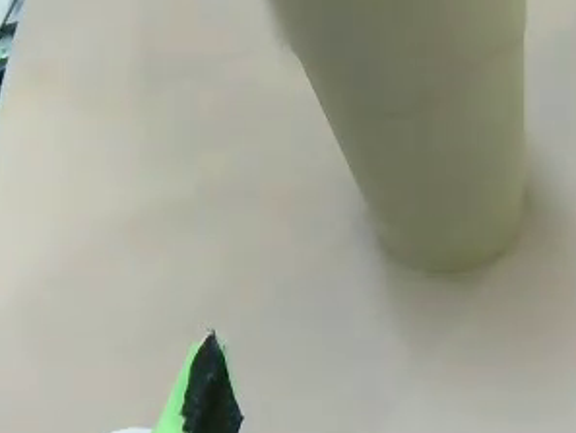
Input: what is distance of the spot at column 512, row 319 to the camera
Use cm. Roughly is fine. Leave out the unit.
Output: 26
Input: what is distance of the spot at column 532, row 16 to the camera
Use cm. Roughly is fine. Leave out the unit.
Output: 37
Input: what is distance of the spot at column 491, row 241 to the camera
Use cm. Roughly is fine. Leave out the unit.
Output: 27
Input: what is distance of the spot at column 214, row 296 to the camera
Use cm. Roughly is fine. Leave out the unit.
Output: 32
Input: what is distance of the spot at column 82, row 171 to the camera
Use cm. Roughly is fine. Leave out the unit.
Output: 40
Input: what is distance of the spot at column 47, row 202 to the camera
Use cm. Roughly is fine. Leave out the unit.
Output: 39
